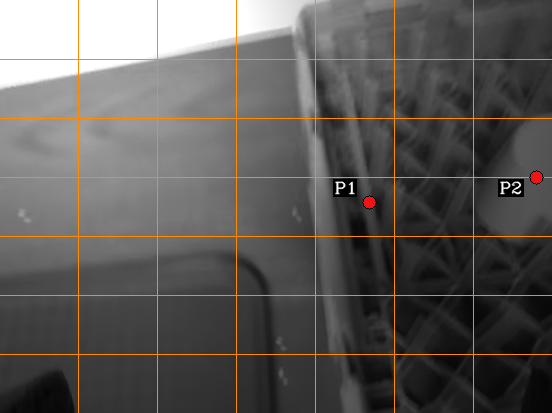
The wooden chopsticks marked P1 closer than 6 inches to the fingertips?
no
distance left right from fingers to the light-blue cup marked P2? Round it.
right 7 inches
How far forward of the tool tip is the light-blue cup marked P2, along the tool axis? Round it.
10 inches
